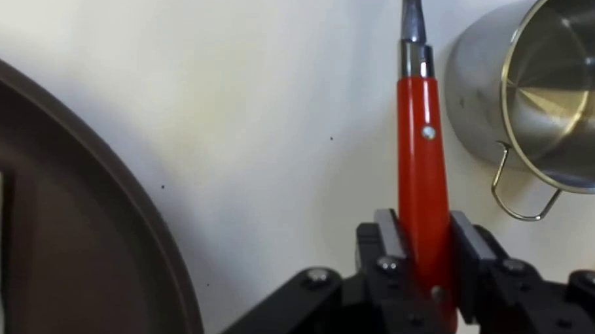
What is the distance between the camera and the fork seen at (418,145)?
I'd estimate 16.2 cm.
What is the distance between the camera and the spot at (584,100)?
I'd estimate 26.1 cm.
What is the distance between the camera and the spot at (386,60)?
I'd estimate 25.5 cm.
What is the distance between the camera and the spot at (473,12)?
I'd estimate 25.6 cm.
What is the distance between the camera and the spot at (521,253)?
I'd estimate 27.9 cm.
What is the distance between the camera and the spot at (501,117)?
I'd estimate 19.5 cm.
